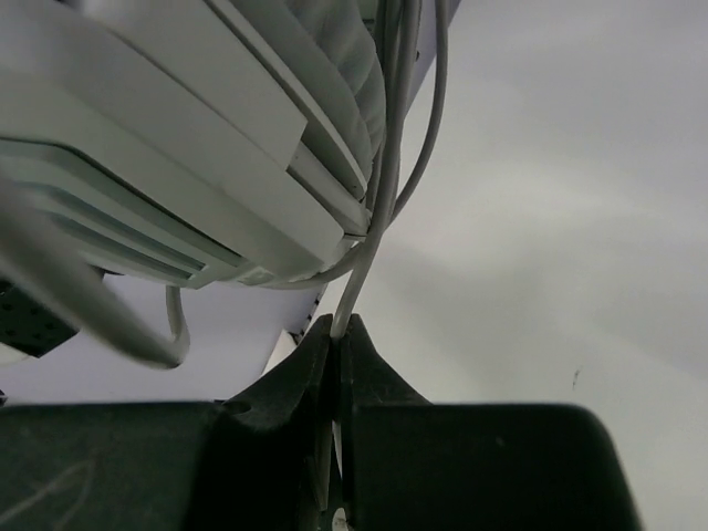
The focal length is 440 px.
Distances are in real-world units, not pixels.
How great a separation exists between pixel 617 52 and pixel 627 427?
0.295m

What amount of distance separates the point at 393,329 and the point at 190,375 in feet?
1.389

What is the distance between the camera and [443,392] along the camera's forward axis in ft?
1.299

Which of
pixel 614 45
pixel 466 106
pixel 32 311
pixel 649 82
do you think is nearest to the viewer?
pixel 32 311

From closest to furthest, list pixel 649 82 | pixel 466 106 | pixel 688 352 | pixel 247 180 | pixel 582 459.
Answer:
pixel 582 459 → pixel 247 180 → pixel 688 352 → pixel 649 82 → pixel 466 106

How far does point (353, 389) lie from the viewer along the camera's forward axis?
8.4 cm

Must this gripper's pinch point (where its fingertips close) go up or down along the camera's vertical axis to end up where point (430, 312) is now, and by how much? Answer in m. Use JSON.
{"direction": "down", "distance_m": 0.026}

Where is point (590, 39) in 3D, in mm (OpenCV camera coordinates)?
(209, -205, 386)

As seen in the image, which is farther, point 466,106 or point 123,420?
point 466,106

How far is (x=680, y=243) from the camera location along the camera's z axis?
264 mm

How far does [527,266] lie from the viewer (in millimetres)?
362

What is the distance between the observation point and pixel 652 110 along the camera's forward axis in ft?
1.023

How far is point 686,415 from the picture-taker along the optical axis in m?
0.233

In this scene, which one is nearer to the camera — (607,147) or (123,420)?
(123,420)

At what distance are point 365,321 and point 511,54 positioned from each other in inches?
13.82

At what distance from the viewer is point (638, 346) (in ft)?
0.870

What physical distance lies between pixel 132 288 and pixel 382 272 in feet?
1.280

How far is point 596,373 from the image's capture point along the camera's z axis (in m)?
0.282

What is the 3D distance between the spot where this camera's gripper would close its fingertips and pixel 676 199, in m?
0.252

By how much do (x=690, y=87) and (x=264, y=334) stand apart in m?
0.658

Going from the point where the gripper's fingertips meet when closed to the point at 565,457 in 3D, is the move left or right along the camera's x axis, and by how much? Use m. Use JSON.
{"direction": "right", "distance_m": 0.020}

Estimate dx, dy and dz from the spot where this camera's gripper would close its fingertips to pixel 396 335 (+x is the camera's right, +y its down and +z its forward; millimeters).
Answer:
(50, 55, 337)

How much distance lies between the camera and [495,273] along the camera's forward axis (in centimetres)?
39.1

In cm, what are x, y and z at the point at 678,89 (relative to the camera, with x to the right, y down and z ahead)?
(22.4, -12.5, 30.0)

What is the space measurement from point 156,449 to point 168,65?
63mm

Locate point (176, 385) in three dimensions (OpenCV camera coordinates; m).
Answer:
(-0.306, 0.199, 0.740)

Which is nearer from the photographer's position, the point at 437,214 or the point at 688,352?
the point at 688,352
